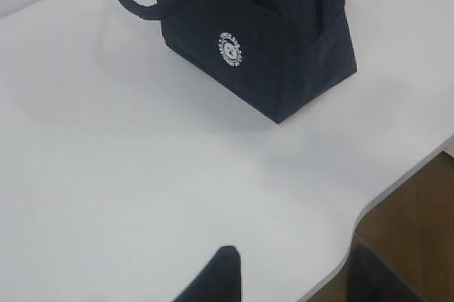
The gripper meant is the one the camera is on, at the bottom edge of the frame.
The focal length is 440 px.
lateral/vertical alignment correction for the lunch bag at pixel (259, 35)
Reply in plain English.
The planar move that aligns the end effector with the lunch bag at pixel (259, 35) is 0.028 m to the left and 0.040 m up.

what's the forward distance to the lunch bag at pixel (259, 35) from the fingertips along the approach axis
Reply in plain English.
The along-axis distance from the fingertips to the lunch bag at pixel (259, 35) works out to 0.313 m.

